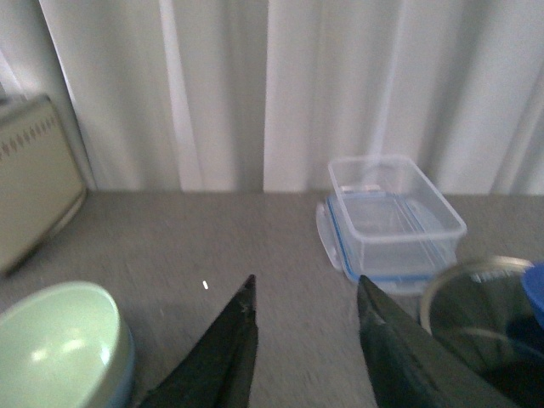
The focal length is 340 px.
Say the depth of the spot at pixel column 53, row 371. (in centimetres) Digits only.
30.1
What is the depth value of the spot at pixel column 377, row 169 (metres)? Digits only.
0.561
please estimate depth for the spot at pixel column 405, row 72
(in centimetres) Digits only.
47.4
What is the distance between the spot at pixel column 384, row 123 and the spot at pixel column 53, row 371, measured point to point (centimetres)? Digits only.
51.2
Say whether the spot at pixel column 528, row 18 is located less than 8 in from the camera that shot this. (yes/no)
No.
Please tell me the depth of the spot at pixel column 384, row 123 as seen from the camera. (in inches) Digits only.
20.5
